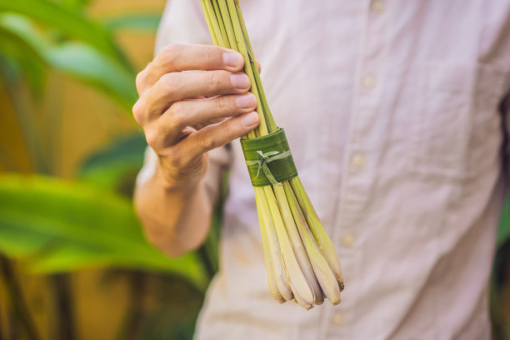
The camera is separated from the lemongrass stalk at (x=289, y=256) by 566 mm.
In camera coordinates, the green leaf tie at (x=269, y=159) has a depth of 541 mm.
The span of the green leaf tie at (x=269, y=159) from edge to edge is 40 mm.
